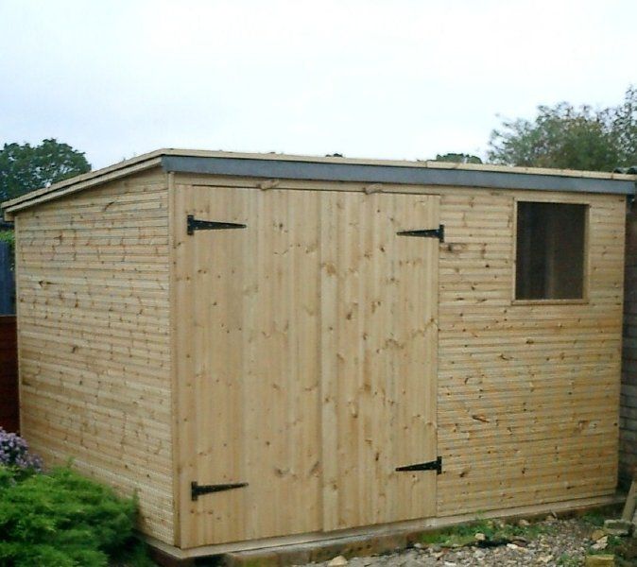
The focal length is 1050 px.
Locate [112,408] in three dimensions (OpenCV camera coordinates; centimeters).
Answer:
(-159, 97, 818)

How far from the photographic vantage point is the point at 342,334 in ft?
26.0

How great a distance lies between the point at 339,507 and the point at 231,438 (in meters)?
1.07

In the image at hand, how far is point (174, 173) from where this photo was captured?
284 inches

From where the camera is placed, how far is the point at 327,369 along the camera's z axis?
7.88 m

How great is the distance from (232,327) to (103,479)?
1841 millimetres

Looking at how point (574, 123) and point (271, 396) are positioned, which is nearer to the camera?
point (271, 396)

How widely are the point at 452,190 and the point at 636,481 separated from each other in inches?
112

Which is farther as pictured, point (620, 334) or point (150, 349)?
point (620, 334)

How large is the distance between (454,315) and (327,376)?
4.10 ft

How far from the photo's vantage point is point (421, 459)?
8.34 meters

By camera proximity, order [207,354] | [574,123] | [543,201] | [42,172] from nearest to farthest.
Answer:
[207,354] < [543,201] < [574,123] < [42,172]

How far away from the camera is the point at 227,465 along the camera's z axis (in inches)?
296

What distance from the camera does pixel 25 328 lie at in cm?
970

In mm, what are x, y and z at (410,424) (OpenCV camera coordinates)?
(724, 1110, 8281)

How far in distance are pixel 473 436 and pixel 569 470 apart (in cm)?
111

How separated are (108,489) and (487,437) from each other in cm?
307

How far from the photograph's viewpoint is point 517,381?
882 centimetres

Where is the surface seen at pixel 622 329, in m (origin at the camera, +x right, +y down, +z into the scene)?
(2.70, 0.41, 9.38)

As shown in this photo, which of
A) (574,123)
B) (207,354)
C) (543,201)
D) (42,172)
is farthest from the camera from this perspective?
(42,172)

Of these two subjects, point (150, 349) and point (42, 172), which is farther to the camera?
point (42, 172)

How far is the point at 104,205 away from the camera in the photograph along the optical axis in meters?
8.20

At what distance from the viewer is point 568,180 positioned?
29.1 ft
